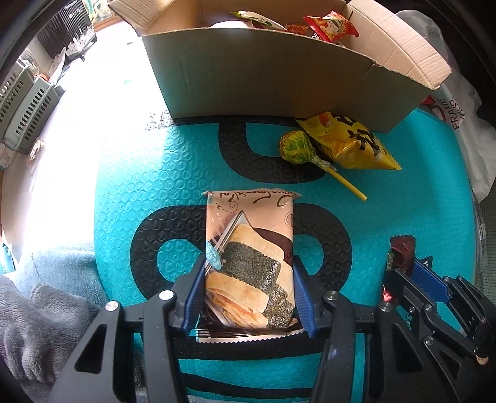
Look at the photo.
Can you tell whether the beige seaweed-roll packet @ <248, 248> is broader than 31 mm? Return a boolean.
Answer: True
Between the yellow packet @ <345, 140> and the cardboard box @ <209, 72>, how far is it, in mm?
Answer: 101 mm.
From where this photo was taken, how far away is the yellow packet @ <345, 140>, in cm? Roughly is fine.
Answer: 11 cm.
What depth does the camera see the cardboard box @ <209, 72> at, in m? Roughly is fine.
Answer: 0.10 m.
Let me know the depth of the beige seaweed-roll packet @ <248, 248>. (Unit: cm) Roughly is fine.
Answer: 10 cm.
